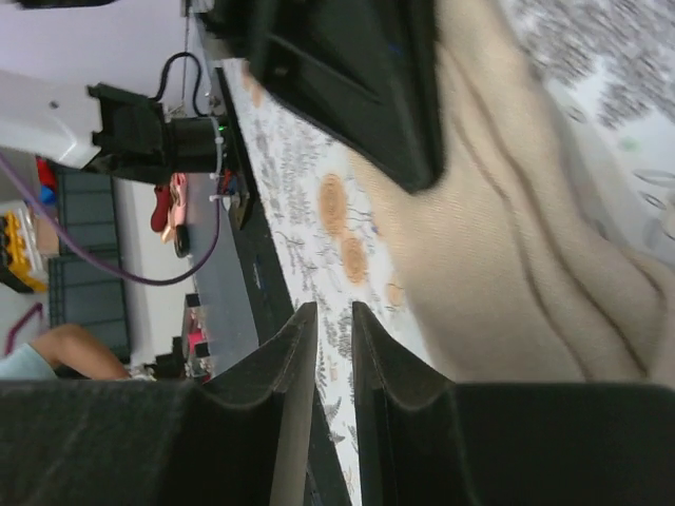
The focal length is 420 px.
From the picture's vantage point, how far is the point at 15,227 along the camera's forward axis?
2.326 metres

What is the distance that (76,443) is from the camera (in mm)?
31

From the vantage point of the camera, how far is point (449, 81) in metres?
0.148

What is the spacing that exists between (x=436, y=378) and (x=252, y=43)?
13.8 centimetres

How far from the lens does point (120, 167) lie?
40.1 centimetres

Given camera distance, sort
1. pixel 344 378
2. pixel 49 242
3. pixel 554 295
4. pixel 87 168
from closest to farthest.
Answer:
pixel 554 295, pixel 344 378, pixel 87 168, pixel 49 242

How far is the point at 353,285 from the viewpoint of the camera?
248 millimetres

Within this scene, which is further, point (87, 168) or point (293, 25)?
point (87, 168)

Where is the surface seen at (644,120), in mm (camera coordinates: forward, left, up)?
(104, -78, 35)

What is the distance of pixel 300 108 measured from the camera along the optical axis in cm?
16.4

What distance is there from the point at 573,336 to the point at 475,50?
0.322 ft

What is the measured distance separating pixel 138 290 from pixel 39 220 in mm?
700

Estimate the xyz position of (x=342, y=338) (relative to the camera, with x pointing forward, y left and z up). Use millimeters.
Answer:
(271, -3, -53)

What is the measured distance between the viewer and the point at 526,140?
0.123 meters

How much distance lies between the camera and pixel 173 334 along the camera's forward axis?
223.6cm

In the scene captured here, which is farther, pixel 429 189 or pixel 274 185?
pixel 274 185

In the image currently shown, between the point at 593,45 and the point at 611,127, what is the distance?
0.077 feet

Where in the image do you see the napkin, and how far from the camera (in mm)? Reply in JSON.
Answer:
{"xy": [527, 242], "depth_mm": 119}
